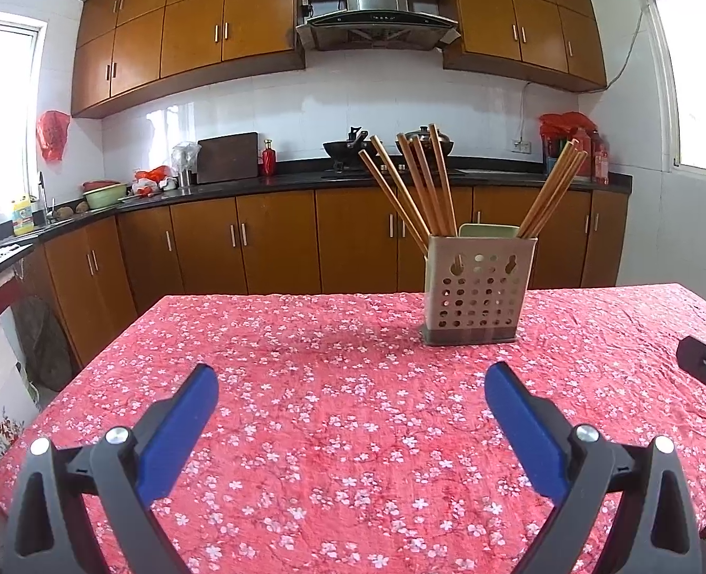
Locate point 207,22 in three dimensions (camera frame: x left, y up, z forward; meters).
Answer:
(0.814, 1.457, 1.203)

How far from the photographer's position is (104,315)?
4.311ft

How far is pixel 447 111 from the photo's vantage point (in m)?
1.779

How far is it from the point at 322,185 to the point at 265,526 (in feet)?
4.538

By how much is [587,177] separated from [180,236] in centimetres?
239.7

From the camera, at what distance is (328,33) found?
4.399 feet

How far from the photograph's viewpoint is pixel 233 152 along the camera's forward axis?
5.861 ft

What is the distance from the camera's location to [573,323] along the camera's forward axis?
41.7 cm

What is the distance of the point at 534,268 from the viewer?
159.7cm

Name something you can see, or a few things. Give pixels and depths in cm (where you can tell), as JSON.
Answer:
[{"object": "beige perforated utensil holder", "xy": [474, 292], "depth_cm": 36.9}, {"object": "stove", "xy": [343, 173]}, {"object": "dark kitchen counter", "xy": [301, 180], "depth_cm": 147.8}, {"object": "red flowered tablecloth", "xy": [333, 439], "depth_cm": 26.3}]

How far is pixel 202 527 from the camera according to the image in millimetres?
168

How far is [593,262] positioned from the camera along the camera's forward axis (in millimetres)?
1579

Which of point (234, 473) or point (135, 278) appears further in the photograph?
point (135, 278)

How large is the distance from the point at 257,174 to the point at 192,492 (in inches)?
75.25

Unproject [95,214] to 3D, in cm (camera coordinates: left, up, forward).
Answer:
(131.3, 35.7, 123.2)

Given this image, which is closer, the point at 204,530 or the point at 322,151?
the point at 204,530

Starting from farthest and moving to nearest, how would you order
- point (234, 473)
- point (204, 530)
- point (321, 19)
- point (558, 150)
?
point (558, 150)
point (321, 19)
point (234, 473)
point (204, 530)

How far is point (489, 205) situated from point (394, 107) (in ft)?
2.876
